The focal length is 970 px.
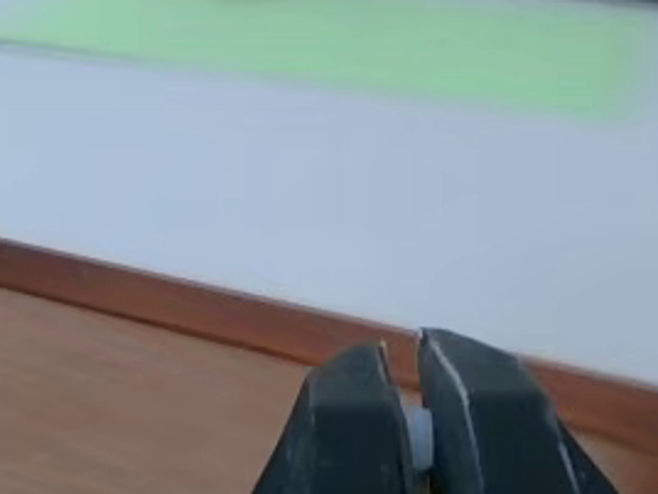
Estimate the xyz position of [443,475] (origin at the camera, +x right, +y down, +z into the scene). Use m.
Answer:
(0.009, 0.019, 0.079)

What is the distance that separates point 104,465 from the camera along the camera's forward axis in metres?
0.211

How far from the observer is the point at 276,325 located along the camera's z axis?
0.244m

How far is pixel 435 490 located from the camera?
0.080m

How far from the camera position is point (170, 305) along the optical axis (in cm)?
25.2

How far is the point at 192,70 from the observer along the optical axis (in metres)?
0.392

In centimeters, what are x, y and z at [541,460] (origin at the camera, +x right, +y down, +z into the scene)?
(1.6, 1.6, 7.3)

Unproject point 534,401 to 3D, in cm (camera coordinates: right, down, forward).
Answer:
(1.7, 1.3, 7.9)

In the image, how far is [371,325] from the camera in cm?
24.0

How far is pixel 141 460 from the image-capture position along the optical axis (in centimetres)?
21.2

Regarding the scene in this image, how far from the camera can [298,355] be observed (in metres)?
0.234

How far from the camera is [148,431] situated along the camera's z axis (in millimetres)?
219

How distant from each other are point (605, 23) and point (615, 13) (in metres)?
0.011
